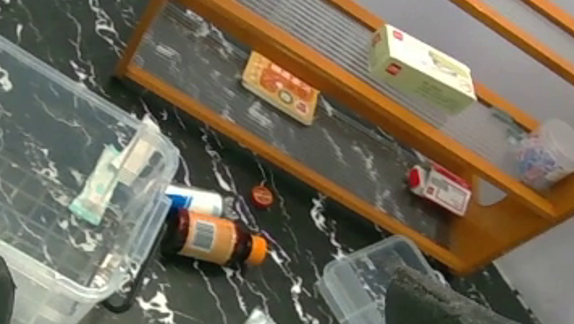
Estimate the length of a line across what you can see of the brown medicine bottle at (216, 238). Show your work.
True span ≈ 4.3 cm
Edge pixels: (211, 262), (221, 218)
Span in pixels = √((221 - 211)² + (262 - 218)²) = 45 px
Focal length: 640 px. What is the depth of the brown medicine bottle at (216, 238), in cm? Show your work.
Distance from the camera = focal length × true span / span in pixels = 640 × 4.3 / 45 = 61.2 cm
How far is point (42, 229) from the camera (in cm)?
57.1
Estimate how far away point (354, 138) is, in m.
0.85
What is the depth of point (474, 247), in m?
0.78
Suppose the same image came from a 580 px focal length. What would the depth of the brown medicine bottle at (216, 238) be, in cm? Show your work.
Distance from the camera = focal length × true span / span in pixels = 580 × 4.3 / 45 = 55.4 cm
